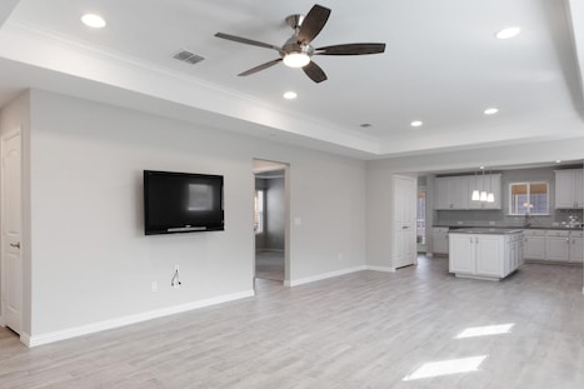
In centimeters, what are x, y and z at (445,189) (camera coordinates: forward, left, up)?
(1122, -437, 13)

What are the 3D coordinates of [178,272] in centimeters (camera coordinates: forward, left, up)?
(479, 147, -100)

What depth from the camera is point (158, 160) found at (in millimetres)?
4646

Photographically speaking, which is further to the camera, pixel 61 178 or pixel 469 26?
pixel 61 178

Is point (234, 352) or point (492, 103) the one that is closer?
point (234, 352)

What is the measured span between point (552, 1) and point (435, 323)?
3.28 m

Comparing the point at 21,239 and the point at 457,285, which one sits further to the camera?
the point at 457,285

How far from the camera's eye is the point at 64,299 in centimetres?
372

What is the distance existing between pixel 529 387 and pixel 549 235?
26.4 ft

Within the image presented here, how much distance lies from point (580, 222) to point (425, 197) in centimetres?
362

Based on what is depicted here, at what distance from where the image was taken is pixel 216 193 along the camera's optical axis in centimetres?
515

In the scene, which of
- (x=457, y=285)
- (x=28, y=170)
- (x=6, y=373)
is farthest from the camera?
(x=457, y=285)

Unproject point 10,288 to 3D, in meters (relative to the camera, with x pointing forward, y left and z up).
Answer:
(3.95, 3.08, -1.03)

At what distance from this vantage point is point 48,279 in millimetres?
3614

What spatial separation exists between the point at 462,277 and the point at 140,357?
634 cm

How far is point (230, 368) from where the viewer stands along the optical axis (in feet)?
10.2

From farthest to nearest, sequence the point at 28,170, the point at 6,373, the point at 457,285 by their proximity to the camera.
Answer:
the point at 457,285, the point at 28,170, the point at 6,373

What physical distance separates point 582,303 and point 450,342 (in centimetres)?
304

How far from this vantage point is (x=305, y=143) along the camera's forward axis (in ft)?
21.6

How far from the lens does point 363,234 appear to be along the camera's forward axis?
8.70 m

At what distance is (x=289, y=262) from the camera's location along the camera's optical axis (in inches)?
261

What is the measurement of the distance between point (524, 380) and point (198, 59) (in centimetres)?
389

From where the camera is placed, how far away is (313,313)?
485 centimetres
